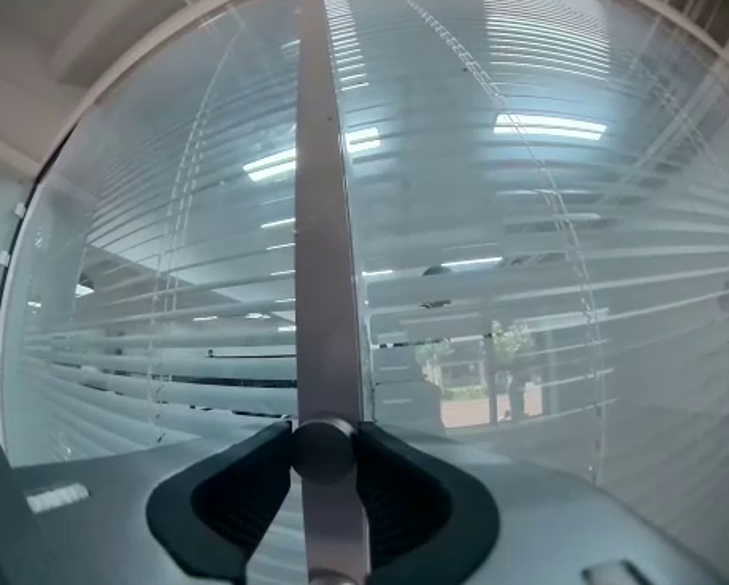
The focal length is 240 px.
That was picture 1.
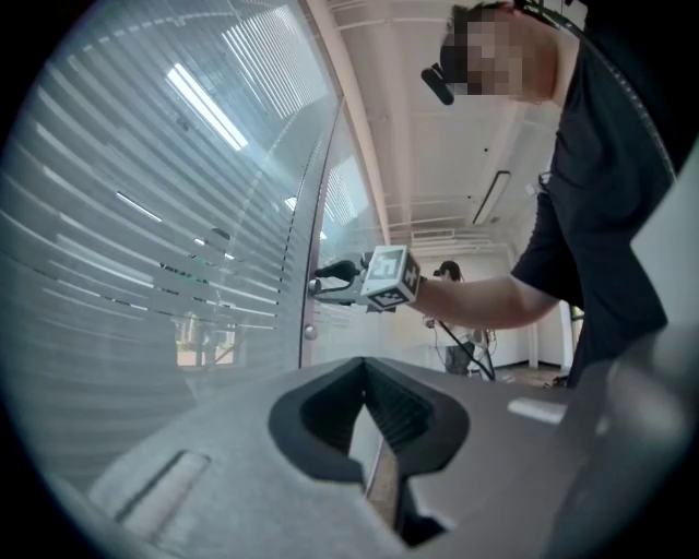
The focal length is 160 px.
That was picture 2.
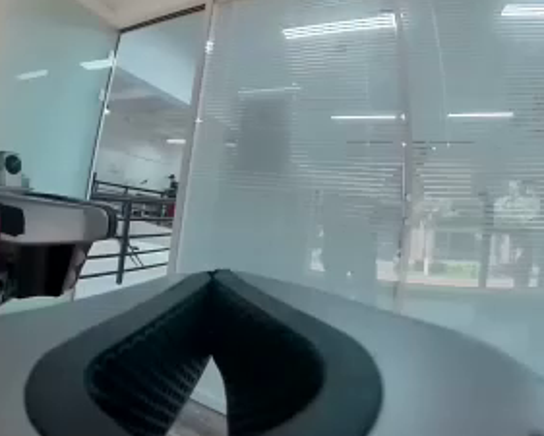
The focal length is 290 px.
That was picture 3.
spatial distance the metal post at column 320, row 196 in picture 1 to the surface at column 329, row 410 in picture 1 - 0.119 m
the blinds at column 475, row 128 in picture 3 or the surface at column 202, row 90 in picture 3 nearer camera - The blinds at column 475, row 128 in picture 3
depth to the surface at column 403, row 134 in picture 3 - 1.165 m
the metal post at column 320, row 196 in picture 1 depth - 0.135 m
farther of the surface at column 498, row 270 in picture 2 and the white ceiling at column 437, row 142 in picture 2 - The surface at column 498, row 270 in picture 2
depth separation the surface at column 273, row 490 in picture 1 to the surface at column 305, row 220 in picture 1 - 0.052 m
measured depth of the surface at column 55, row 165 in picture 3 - 1.603 m
